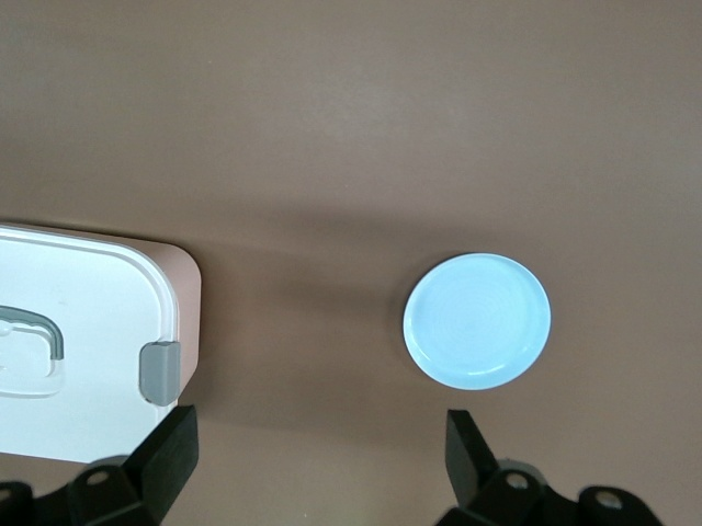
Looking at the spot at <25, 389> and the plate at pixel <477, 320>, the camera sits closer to the spot at <25, 389>.
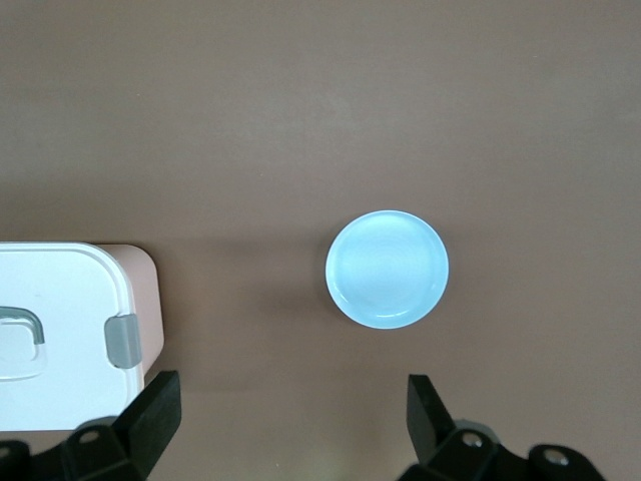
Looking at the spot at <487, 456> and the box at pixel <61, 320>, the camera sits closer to the spot at <487, 456>.
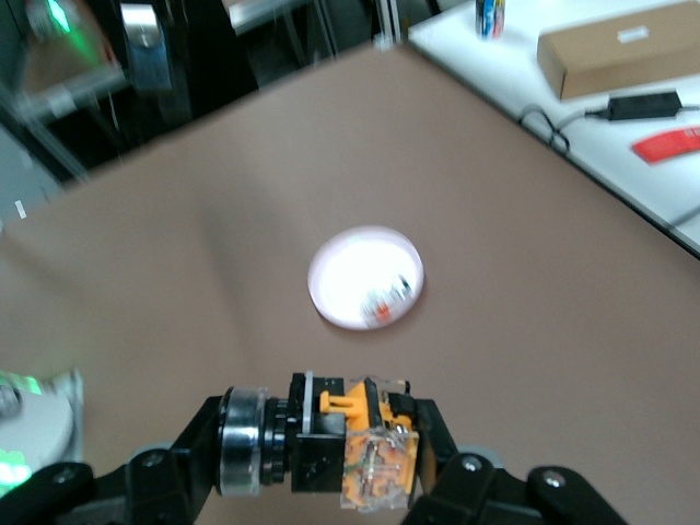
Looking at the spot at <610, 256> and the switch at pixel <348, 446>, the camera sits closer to the switch at pixel <348, 446>.
